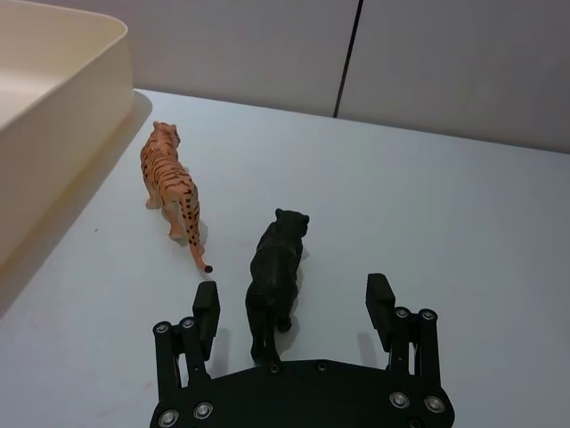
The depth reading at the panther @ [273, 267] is 18.6 centimeters.
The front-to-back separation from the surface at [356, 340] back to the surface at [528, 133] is 19.7 centimeters.
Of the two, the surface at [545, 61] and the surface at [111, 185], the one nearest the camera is the surface at [111, 185].
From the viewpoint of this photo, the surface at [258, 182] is 30.6 centimeters away.
